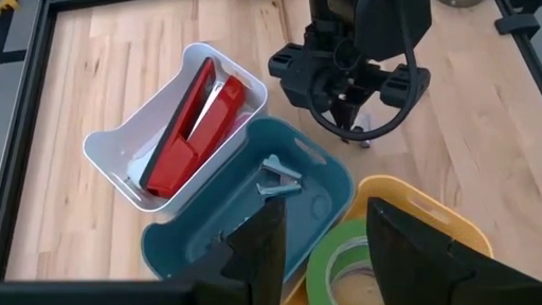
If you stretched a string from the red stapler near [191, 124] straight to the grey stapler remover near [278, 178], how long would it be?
0.125 m.

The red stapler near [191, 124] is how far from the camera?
0.412 m.

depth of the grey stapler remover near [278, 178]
0.433 m.

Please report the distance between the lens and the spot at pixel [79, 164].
0.495 m.

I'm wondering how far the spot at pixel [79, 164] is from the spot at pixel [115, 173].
0.107 m.

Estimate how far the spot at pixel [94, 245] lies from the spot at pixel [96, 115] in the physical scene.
0.192 m.

